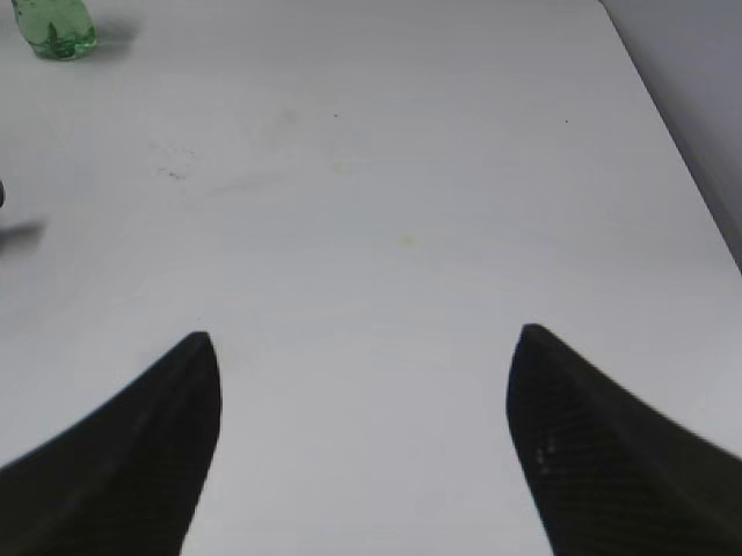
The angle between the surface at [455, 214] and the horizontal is 0 degrees.
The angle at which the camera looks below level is 55 degrees.
